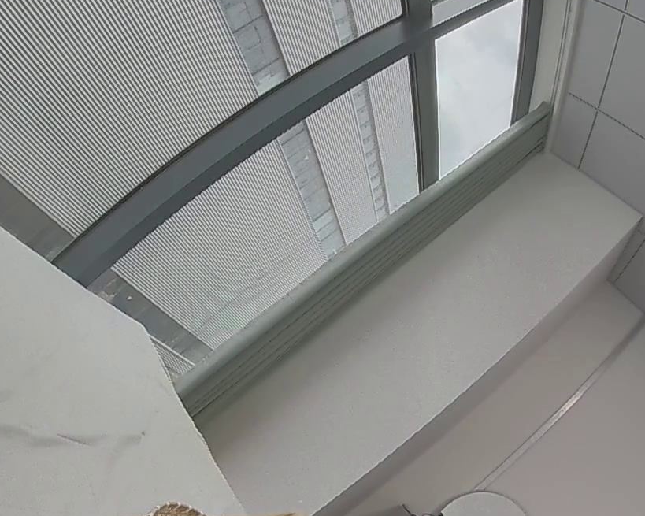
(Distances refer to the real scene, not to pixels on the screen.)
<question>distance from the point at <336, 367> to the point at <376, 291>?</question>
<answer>47 cm</answer>
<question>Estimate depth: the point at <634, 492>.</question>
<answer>192 cm</answer>
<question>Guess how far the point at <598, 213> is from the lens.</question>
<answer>225 cm</answer>
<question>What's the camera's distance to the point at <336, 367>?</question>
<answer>200 cm</answer>
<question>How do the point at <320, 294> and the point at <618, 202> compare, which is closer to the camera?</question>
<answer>the point at <320, 294></answer>
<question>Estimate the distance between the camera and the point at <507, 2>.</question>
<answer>168 cm</answer>
